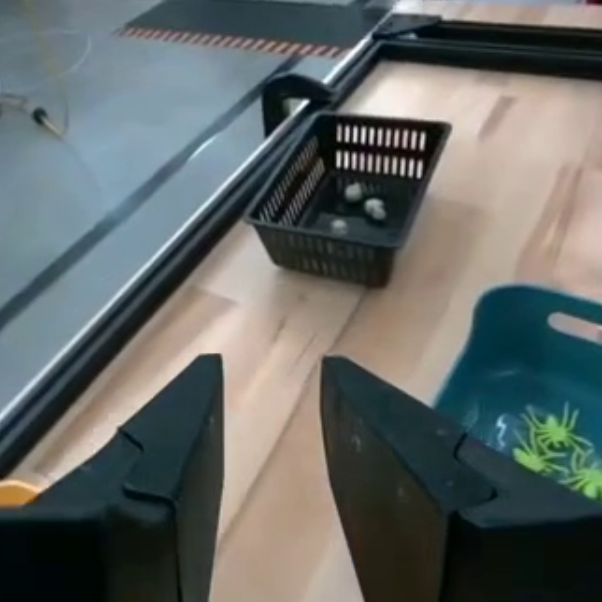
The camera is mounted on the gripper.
[request] Give your best guess for how wide the black basket is. [centimeters]
[reply] 11.2cm
[request] For the log: distance between the black basket seen at (376, 152) and the teal bin seen at (573, 389) (centimeters)?
[reply] 24.5cm
[request] closer one? the black basket / the lime green spider seen at (597, 477)
[reply] the lime green spider
[request] Need depth of the teal bin from the camera. [centimeters]
[reply] 33.2cm
